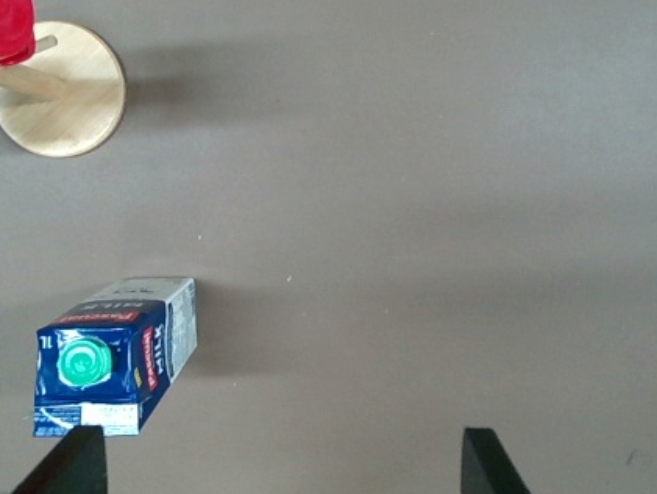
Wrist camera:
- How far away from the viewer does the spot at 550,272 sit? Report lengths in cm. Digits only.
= 61.0
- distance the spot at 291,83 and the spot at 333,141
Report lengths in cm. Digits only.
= 6.8
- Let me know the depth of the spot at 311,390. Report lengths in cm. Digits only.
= 61.6
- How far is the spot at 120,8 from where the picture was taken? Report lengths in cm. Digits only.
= 56.1
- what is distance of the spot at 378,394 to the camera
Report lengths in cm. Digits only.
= 61.9
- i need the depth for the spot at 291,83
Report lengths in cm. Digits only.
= 57.6
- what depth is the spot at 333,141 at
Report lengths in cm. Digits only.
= 58.5
